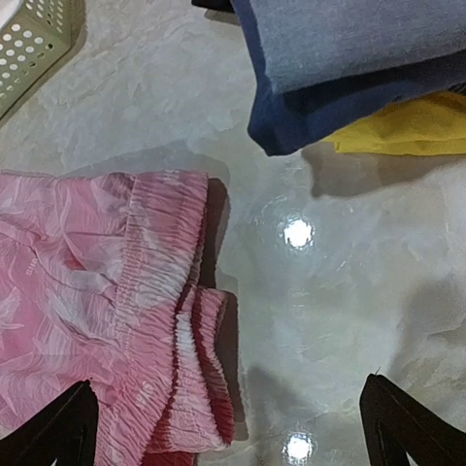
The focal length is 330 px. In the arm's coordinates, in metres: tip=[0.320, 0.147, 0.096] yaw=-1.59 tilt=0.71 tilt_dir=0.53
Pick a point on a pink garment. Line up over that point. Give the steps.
Pink garment: at (59, 283)
Where the gripper would land: (293, 348)
Offset right in the image ≈ -0.166 m
Offset up in the image ≈ 0.036 m
Image right, in the arm's axes = (cos(yaw), sin(yaw)) = (cos(-1.59), sin(-1.59)) = (-0.019, -1.000)
Image up, in the arm's axes = (-sin(yaw), cos(yaw)) = (1.000, -0.019)
Move = offset right × image right + offset up × image up = -0.166 × (-0.019, -1.000) + 0.036 × (1.000, -0.019) = (0.039, 0.165) m
New position = tip + move = (0.320, 0.147) + (0.039, 0.165) = (0.359, 0.312) m
Distance to move = √(0.039² + 0.165²) = 0.170 m
Lined up before the move (within 0.02 m)? 0.170 ≥ 0.02, so no
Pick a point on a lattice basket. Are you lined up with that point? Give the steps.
Lattice basket: at (31, 43)
Where the gripper would land: (293, 348)
Offset right in the image ≈ -0.230 m
Offset up in the image ≈ 0.273 m
Image right, in the arm's axes = (cos(yaw), sin(yaw)) = (cos(-1.59), sin(-1.59)) = (-0.019, -1.000)
Image up, in the arm's axes = (-sin(yaw), cos(yaw)) = (1.000, -0.019)
Move = offset right × image right + offset up × image up = -0.230 × (-0.019, -1.000) + 0.273 × (1.000, -0.019) = (0.277, 0.225) m
New position = tip + move = (0.320, 0.147) + (0.277, 0.225) = (0.597, 0.372) m
Distance to move = √(0.277² + 0.225²) = 0.357 m
Lined up (within 0.02 m)? 0.357 ≥ 0.02, so no
